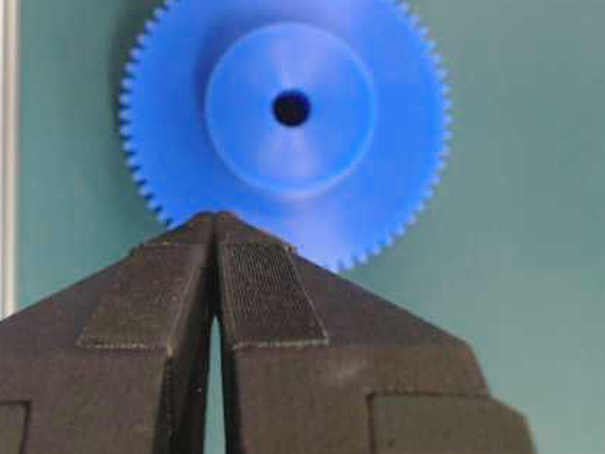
Along the viewing direction, how far away is the spot at pixel <505, 175>?
(A) 3.6 centimetres
(B) 15.1 centimetres
(C) 30.6 centimetres
(D) 7.4 centimetres
(C) 30.6 centimetres

If you stretched a string from the spot at pixel <266, 42> straight to the spot at pixel <329, 436>, how long would it be?
(A) 6.2 centimetres
(B) 3.5 centimetres
(C) 11.1 centimetres
(D) 19.9 centimetres
(D) 19.9 centimetres

So how far is the spot at pixel <49, 19> from the spot at pixel <505, 175>?
(A) 4.6 centimetres
(B) 29.2 centimetres
(C) 8.5 centimetres
(D) 15.7 centimetres
(D) 15.7 centimetres

